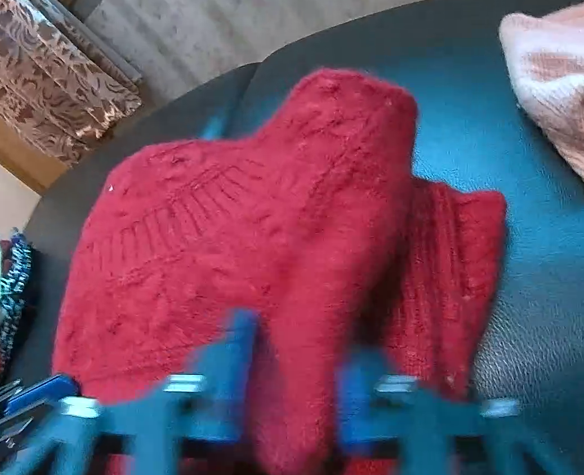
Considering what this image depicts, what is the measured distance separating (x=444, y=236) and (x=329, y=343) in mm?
74

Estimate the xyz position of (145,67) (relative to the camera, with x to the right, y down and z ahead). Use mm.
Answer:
(-333, -382, 681)

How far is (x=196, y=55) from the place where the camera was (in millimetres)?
655

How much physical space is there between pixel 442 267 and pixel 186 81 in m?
0.75

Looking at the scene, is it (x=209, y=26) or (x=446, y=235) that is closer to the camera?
(x=446, y=235)

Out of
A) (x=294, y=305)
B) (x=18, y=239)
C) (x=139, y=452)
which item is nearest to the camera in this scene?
(x=139, y=452)

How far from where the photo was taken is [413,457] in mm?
57

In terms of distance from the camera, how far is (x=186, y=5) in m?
0.56

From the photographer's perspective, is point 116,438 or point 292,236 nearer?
point 116,438

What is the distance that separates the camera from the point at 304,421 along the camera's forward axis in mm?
90

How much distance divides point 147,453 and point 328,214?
0.09 m

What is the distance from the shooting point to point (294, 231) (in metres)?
0.12

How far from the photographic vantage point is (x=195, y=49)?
0.64 meters

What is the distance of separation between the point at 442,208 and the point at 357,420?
102mm

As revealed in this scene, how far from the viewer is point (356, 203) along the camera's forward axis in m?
0.12

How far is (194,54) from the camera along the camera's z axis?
655 millimetres

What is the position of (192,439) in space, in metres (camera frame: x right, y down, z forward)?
(-0.021, 0.044, 0.064)
